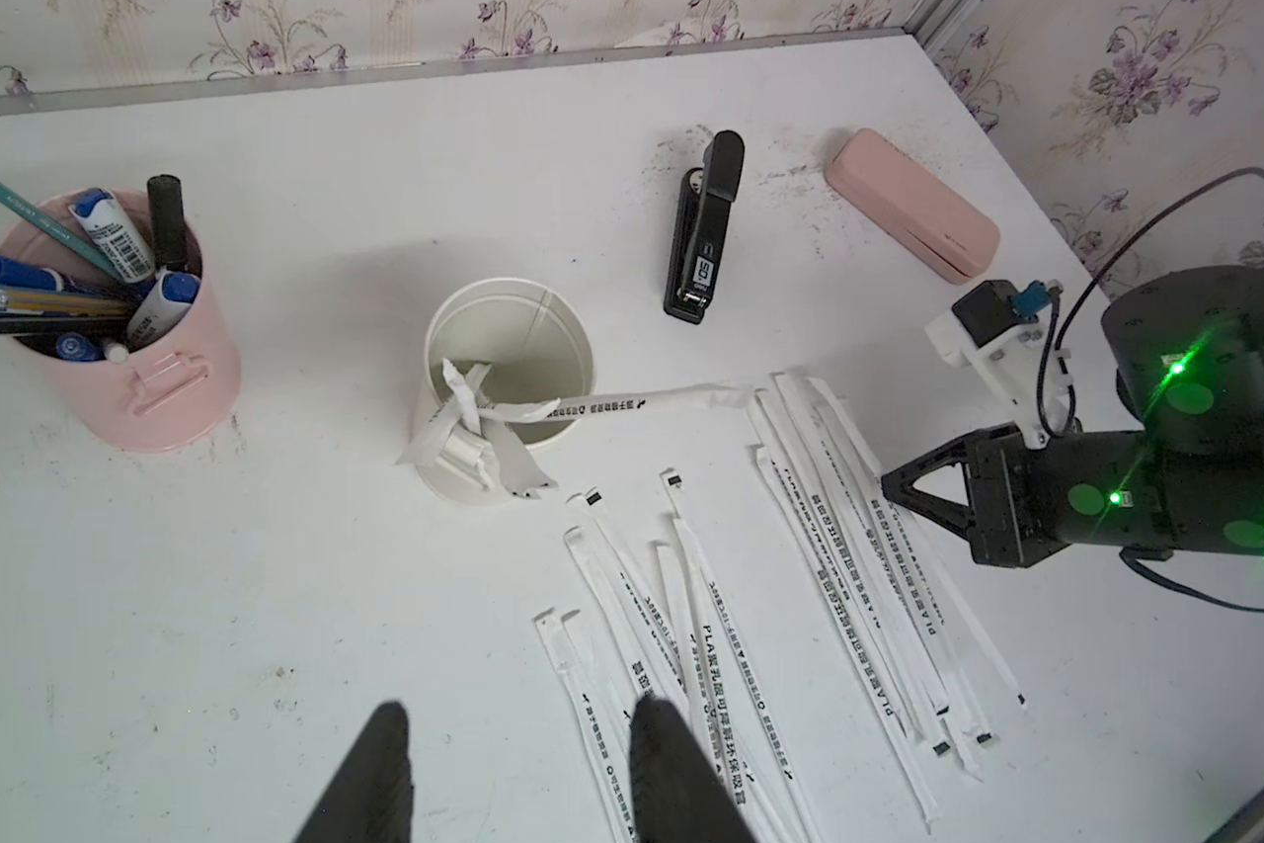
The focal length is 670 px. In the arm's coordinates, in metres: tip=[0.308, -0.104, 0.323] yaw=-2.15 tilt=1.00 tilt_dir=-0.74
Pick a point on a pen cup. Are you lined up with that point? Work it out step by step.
Pen cup: at (176, 399)
Spot straight below the gripper: (401, 748)
Offset right in the image ≈ -0.137 m
Offset up in the image ≈ 0.153 m
Image right, in the arm's axes = (cos(yaw), sin(yaw)) = (cos(-2.15), sin(-2.15)) = (-0.547, -0.837)
Image up, in the arm's axes = (-sin(yaw), cos(yaw)) = (0.837, -0.547)
Move = offset right · image right + offset up · image up = -0.137 · (-0.547, -0.837) + 0.153 · (0.837, -0.547) = (0.203, 0.031) m
Target = tip + move = (0.308, -0.104) + (0.203, 0.031) = (0.511, -0.073) m
Distance to move = √(0.203² + 0.031²) = 0.205 m
Lined up (within 0.02 m)? 0.205 ≥ 0.02, so no
